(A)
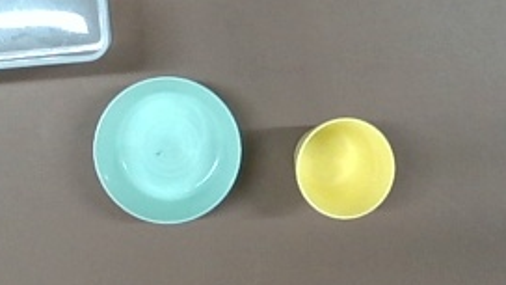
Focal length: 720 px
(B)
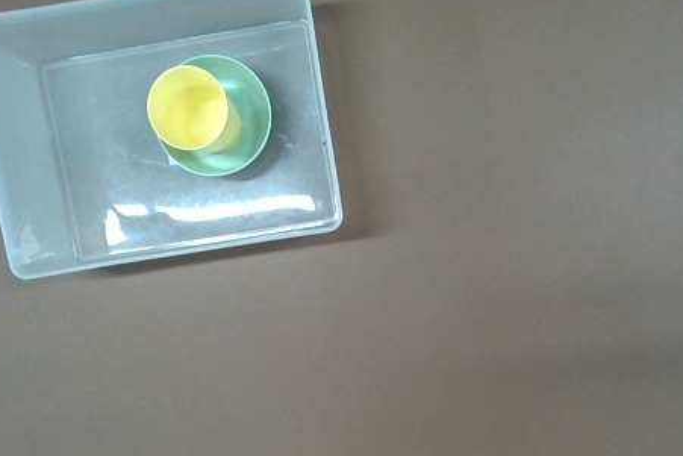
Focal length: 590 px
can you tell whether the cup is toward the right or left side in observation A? right
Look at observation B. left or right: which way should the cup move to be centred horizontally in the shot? right
